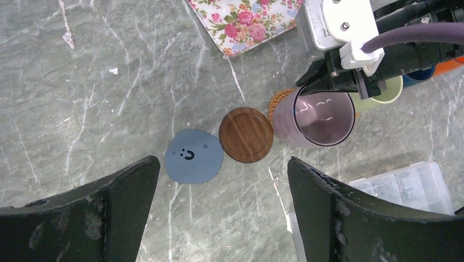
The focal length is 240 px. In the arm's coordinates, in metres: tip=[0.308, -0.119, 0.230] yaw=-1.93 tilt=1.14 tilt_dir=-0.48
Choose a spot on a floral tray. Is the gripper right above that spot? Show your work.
Floral tray: pixel (242, 22)
Going straight down, the gripper lands at: (191, 176)
Offset right in the picture ≈ 0.077 m
Offset up in the picture ≈ 0.271 m
Picture right, in the arm's axes = (cos(yaw), sin(yaw)) = (cos(-1.93), sin(-1.93)) = (-0.352, -0.936)
Picture up, in the arm's axes = (-sin(yaw), cos(yaw)) = (0.936, -0.352)
Move = offset right × picture right + offset up × picture up = 0.077 × (-0.352, -0.936) + 0.271 × (0.936, -0.352) = (0.227, -0.167) m
Target = tip + move = (0.308, -0.119) + (0.227, -0.167) = (0.535, -0.286) m
Distance to move = √(0.227² + (-0.167)²) = 0.282 m
Lined up (within 0.02 m)? 0.282 ≥ 0.02, so no
